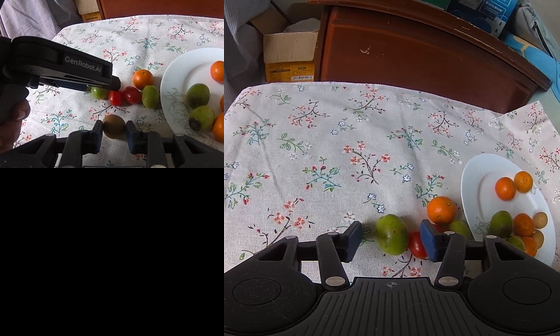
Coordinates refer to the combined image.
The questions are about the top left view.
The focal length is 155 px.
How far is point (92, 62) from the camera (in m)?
0.117
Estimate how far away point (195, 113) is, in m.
0.140
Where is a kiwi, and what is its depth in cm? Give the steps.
Position in the image: (114, 126)
Opposite edges: (113, 114), (114, 139)
Apparent size = √((114 − 113)² + (139 − 114)²) = 25 px
Actual size ≈ 2.3 cm
Distance from the camera = focal length × actual size ÷ apparent size = 155 × 2.3 ÷ 25 = 14.3 cm
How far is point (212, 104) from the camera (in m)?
0.169
